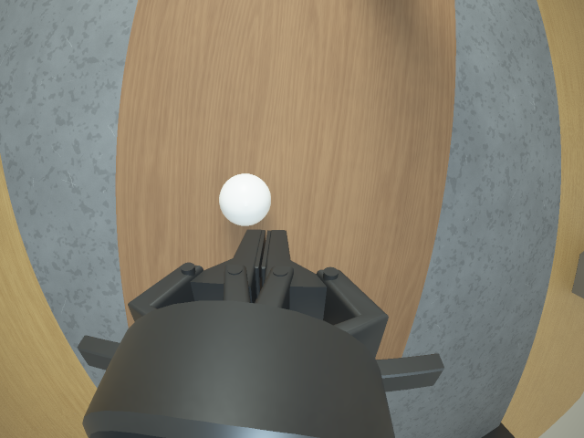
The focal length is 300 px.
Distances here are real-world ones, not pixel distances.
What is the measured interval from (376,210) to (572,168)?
181.9 cm

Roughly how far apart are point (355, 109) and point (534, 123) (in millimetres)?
291

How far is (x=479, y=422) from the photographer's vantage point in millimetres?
478

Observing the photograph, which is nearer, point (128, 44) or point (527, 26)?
point (128, 44)

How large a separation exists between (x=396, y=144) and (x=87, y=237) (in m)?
0.319

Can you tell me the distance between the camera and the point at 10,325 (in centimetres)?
80.7

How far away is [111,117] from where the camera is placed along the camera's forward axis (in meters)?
0.221

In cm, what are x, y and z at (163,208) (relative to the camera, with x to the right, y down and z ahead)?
(-11.5, -0.9, 25.0)

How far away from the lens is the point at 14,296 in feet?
2.588

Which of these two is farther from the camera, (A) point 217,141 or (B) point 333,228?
(B) point 333,228

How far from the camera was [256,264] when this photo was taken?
0.311ft

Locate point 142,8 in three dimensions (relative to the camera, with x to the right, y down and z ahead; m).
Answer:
(-0.137, -0.193, 0.199)

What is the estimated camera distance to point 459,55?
264 millimetres

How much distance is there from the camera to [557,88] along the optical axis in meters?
1.024

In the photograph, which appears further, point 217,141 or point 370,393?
point 217,141

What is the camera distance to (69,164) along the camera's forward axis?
8.72 inches

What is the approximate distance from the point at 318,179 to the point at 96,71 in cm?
23.4
